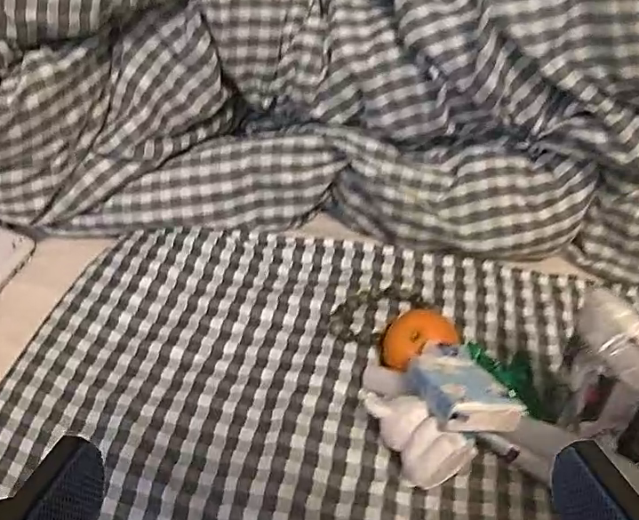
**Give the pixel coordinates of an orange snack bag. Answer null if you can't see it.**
null

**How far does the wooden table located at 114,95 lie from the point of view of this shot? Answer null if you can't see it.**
null

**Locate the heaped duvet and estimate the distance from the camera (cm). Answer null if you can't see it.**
436,52, 42.9 centimetres

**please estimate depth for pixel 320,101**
50.4 centimetres

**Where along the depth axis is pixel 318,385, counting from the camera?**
39.4 centimetres

